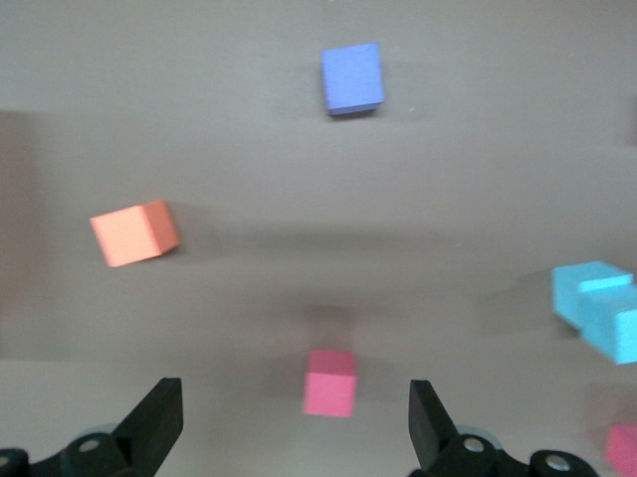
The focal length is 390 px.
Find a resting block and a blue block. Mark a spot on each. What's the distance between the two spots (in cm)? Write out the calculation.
Resting block: at (330, 378), depth ≈ 47.5 cm
Blue block: at (352, 74), depth ≈ 39.2 cm
Offset across the image ≈ 34.0 cm
Depth offset = 47.5 − 39.2 = 8.3 cm
Distance = √(offset across the image² + depth offset²) = √(34.0² + 8.3²) = 35.0 cm
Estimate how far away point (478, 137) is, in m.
0.464
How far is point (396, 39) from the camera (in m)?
0.440
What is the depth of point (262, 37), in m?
0.441
